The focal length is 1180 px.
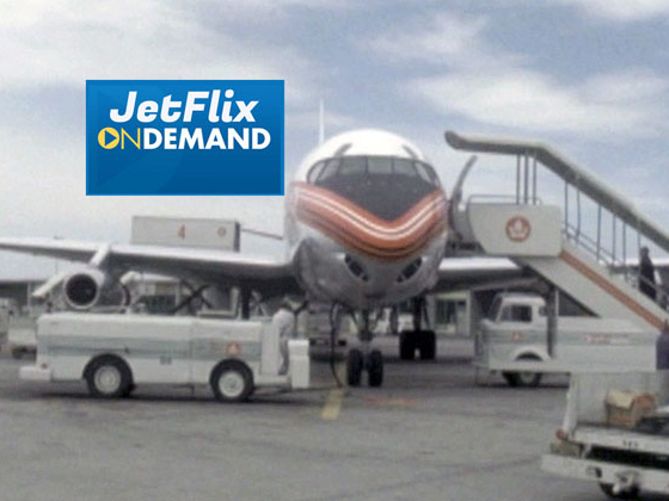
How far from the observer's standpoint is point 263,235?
47.6 m

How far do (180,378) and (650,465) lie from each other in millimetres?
10365

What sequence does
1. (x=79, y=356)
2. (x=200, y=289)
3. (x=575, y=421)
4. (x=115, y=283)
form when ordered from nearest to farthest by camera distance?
(x=575, y=421) < (x=79, y=356) < (x=115, y=283) < (x=200, y=289)

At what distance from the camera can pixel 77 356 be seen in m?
18.4

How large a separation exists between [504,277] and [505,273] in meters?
0.45

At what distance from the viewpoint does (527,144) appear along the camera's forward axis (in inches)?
714

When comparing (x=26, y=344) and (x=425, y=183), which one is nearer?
(x=425, y=183)

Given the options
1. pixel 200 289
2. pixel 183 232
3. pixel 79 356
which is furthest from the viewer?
pixel 183 232

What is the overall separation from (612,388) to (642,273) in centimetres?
945

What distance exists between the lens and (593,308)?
18694mm

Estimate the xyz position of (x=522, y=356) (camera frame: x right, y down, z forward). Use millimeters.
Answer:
(3630, 2040, 22719)

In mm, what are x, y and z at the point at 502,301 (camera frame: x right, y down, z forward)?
(3520, 1065, 24706)

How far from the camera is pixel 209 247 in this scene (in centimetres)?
4876

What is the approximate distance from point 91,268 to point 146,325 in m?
7.29

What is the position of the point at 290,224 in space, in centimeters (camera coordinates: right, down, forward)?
(-83, -49, 2257)

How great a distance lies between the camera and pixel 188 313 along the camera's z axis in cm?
3994

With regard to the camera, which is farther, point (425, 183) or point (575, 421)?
point (425, 183)

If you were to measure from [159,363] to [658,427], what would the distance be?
10.4 meters

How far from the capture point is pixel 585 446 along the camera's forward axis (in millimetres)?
9325

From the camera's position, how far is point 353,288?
779 inches

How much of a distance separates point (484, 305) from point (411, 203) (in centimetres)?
2691

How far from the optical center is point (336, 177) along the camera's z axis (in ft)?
67.2

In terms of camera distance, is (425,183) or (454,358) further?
(454,358)
